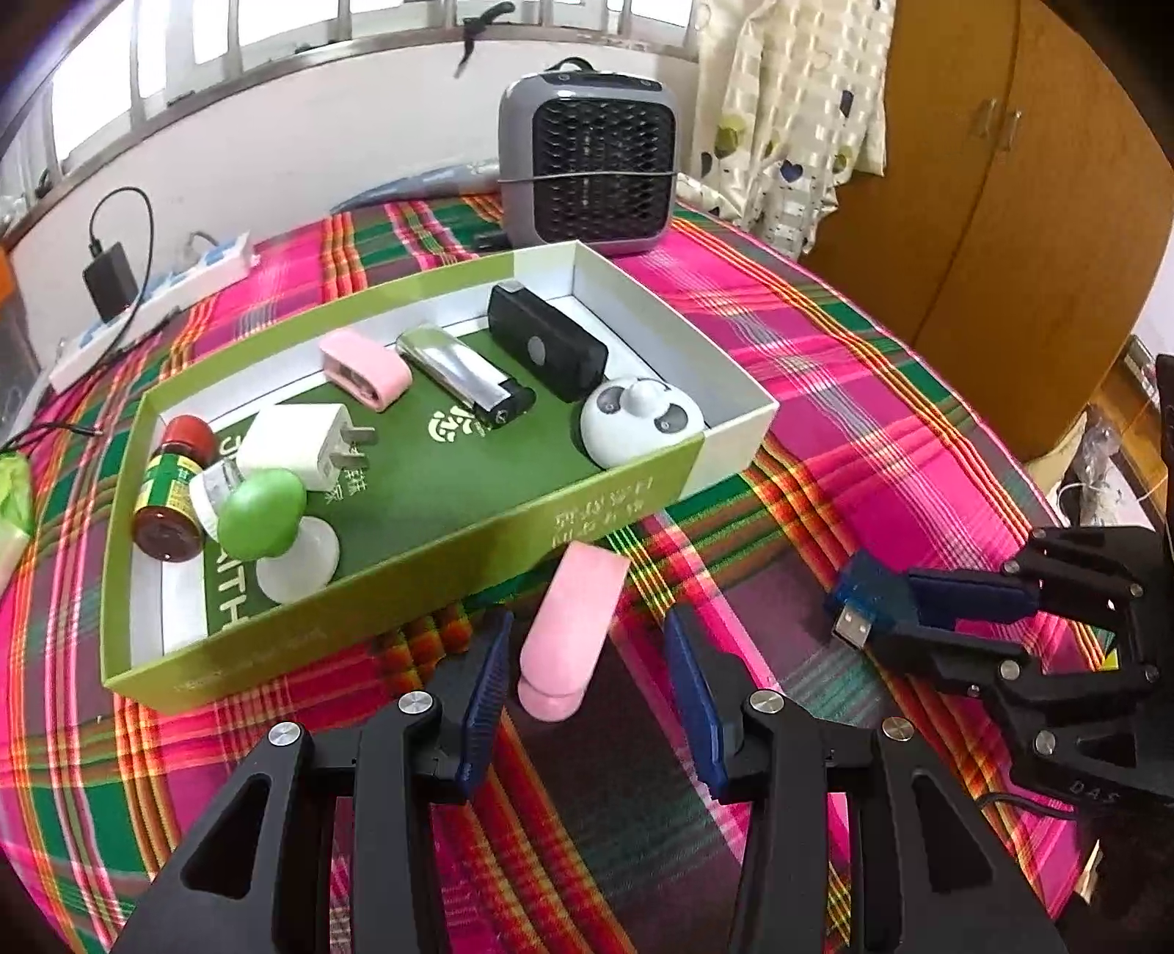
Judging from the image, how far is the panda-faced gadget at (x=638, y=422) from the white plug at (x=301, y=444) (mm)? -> 120 mm
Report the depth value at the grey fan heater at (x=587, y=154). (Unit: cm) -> 20.8 cm
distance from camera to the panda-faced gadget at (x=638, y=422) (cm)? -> 15.4 cm
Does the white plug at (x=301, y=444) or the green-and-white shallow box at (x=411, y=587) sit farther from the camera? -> the white plug
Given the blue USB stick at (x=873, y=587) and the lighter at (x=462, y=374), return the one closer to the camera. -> the blue USB stick
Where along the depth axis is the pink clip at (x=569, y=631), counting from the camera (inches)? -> 4.3 in
